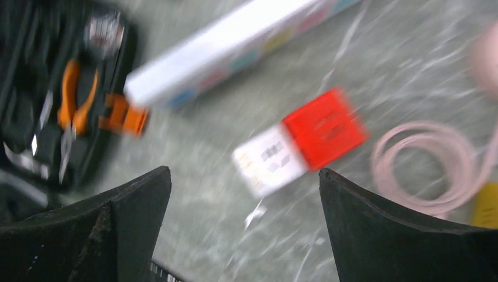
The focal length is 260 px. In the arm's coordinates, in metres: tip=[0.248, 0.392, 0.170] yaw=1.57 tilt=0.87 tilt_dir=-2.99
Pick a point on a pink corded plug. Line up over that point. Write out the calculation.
Pink corded plug: pixel (440, 140)
Where the gripper would land: (267, 157)
Error right in the image ~ 0.181 m
Error up in the image ~ 0.017 m
Image right, in the arm's axes = (cos(yaw), sin(yaw)) = (cos(1.57), sin(1.57)) = (0.001, 1.000)
Image up, in the arm's axes = (-sin(yaw), cos(yaw)) = (-1.000, 0.001)
Move = error right * image right + error up * image up = 0.181 * (0.001, 1.000) + 0.017 * (-1.000, 0.001) = (-0.017, 0.181) m
Target = tip + move = (0.248, 0.392) + (-0.017, 0.181) = (0.231, 0.573) m
Distance to move = sqrt((-0.017)**2 + 0.181**2) = 0.182 m
Lined up before moving (within 0.02 m)? 0.182 >= 0.02, so no
